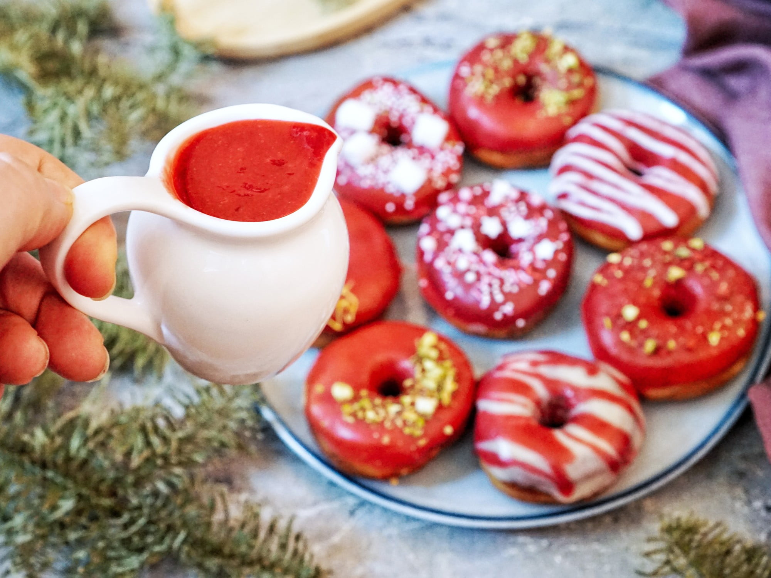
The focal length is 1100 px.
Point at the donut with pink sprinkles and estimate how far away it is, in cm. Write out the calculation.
Position in the image: (493, 258)
Edge pixels: (418, 246), (569, 272)
Apparent span = sqrt((569 - 418)**2 + (272 - 246)**2) = 153 px
Real span ~ 7.3 cm
Depth = focal length * real span / apparent span = 1100 * 7.3 / 153 = 52.5 cm
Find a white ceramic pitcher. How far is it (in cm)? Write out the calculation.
Position in the image: (216, 263)
Edge pixels: (64, 231), (339, 293)
Apparent span = sqrt((339 - 64)**2 + (293 - 231)**2) = 282 px
Real span ~ 8.5 cm
Depth = focal length * real span / apparent span = 1100 * 8.5 / 282 = 33.2 cm
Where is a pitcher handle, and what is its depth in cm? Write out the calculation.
Position in the image: (89, 213)
Edge pixels: (98, 318), (118, 176)
Apparent span = sqrt((118 - 98)**2 + (318 - 176)**2) = 143 px
Real span ~ 4.1 cm
Depth = focal length * real span / apparent span = 1100 * 4.1 / 143 = 31.5 cm
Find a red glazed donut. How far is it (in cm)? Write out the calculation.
Position in the image: (672, 316)
Edge pixels: (584, 299), (755, 333)
Apparent span = sqrt((755 - 584)**2 + (333 - 299)**2) = 174 px
Real span ~ 7.8 cm
Depth = focal length * real span / apparent span = 1100 * 7.8 / 174 = 49.3 cm
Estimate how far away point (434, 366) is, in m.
0.487
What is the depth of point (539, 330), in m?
0.530
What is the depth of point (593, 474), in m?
0.460
